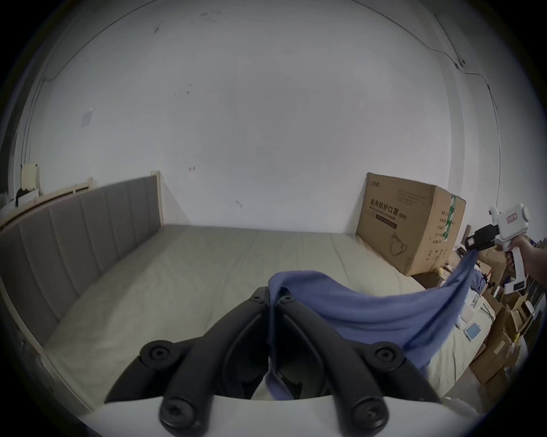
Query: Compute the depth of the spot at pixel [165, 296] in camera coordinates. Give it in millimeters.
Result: 434 mm
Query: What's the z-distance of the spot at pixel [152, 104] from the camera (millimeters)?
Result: 752 mm
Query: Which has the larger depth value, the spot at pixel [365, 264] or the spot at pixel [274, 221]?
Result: The spot at pixel [274, 221]
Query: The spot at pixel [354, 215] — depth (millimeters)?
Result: 1181 mm
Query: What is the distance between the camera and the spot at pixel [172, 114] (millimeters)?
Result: 813 mm
